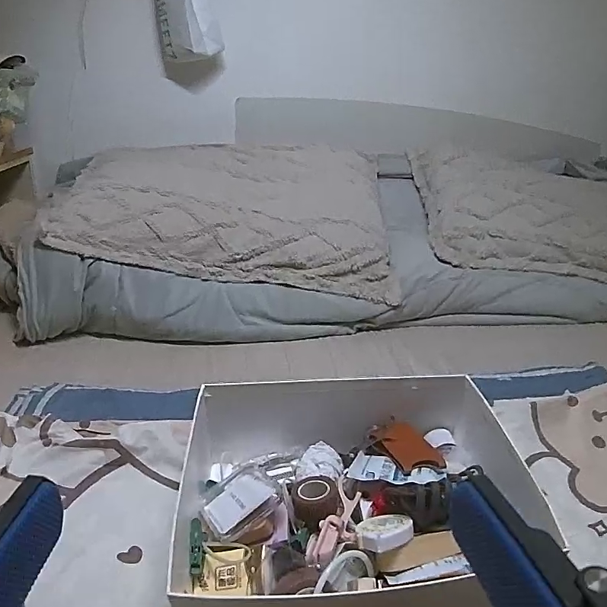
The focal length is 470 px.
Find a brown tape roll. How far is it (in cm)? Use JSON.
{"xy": [314, 497], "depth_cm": 41.0}
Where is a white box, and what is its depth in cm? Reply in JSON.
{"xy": [238, 418], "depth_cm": 52.8}
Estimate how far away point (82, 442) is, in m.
0.540
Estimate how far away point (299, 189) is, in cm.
96.2
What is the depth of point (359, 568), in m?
0.369
